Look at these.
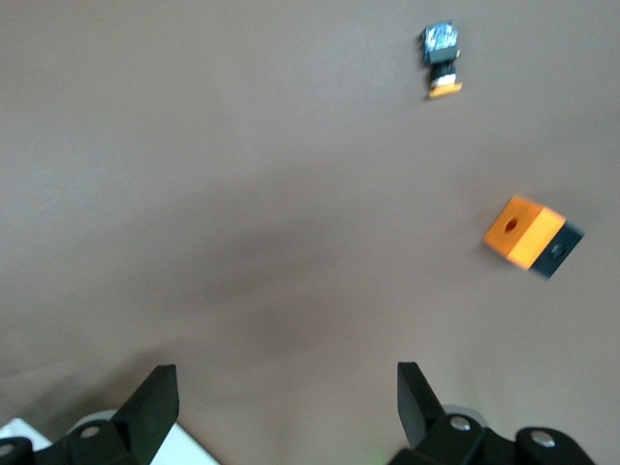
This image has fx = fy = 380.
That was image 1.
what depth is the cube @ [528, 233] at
45.3 cm
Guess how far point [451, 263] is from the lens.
54.3 cm
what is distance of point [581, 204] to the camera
51.3 cm
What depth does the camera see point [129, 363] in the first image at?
60.5 cm
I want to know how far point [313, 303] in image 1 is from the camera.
56.7 cm
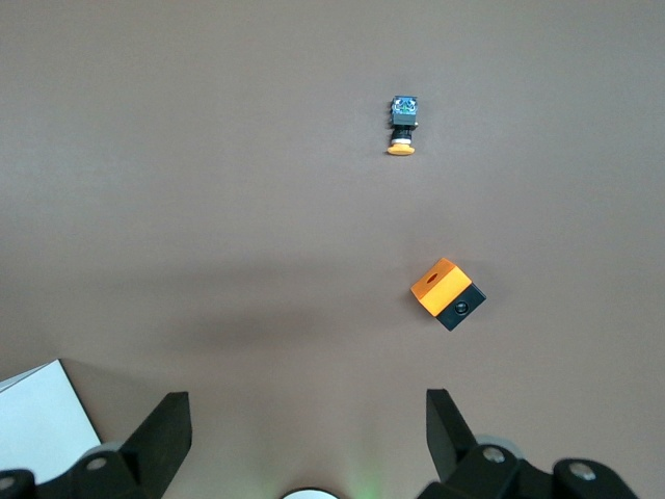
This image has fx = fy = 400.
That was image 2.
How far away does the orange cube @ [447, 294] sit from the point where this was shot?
55.9 cm
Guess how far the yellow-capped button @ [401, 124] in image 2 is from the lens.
56.7 cm
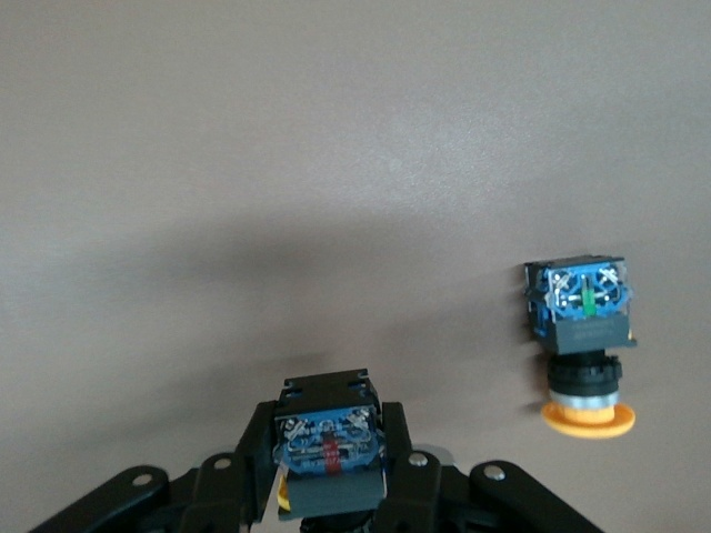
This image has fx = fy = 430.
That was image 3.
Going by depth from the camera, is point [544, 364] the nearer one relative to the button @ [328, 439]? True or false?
False
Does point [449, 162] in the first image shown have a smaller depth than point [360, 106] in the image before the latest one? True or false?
True
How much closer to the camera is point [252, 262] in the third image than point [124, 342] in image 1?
39.0 cm
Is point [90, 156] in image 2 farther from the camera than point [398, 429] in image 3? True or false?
True
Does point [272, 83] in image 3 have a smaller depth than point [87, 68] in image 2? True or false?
True
